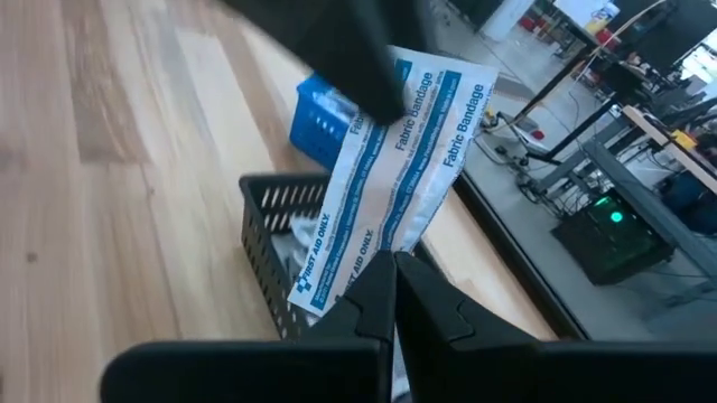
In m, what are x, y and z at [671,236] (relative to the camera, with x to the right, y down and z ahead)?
(1.928, 0.209, 2.228)

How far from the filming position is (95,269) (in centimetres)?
18.6

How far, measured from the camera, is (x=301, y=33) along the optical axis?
90 millimetres

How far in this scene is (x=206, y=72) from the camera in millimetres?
340

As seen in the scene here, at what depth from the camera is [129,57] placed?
30.0 cm

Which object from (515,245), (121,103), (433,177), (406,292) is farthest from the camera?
(515,245)

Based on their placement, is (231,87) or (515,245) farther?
(515,245)

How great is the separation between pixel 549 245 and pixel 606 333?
2.014 feet

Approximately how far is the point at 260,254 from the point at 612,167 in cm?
316.6

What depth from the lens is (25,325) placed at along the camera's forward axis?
0.158 meters

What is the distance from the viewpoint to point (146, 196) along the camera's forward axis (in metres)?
0.228

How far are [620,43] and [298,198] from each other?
11.052 feet

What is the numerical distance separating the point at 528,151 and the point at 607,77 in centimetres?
82.3

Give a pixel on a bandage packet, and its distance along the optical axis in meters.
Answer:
(385, 184), 0.119 meters

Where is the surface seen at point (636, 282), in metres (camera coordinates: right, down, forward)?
(2.095, 0.602, 2.724)

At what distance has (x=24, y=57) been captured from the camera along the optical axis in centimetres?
24.8

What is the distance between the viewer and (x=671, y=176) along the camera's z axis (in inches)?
104.10

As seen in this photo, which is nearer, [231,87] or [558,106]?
[231,87]
